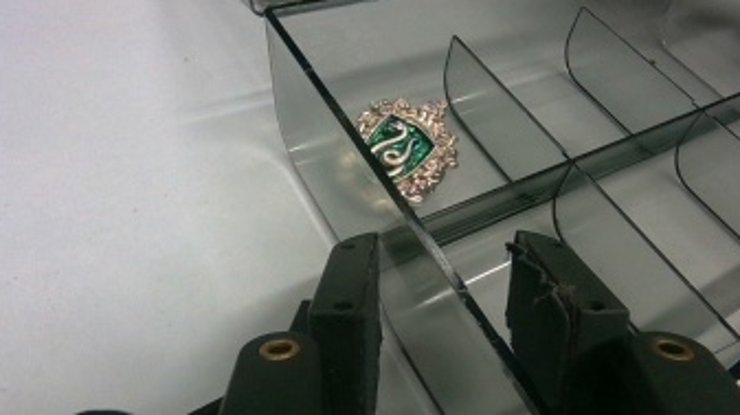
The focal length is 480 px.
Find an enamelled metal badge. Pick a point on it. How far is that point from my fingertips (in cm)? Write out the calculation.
Where the fingertips would meet: pixel (442, 289), depth ~ 11.4 cm
Enamelled metal badge: pixel (402, 130), depth ~ 14.1 cm
Ahead = object depth - fingertip depth = 14.1 - 11.4 = 2.7 cm
Right of the fingertips ~ -0.9 cm
Down from the fingertips ~ -4.5 cm
Total distance = sqrt(ahead**2 + right**2 + down**2) = sqrt(2.7**2 + (-0.9)**2 + (-4.5)**2) = 5.3 cm
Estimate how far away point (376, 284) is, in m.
0.09
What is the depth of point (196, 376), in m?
0.11
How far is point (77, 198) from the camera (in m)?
0.13
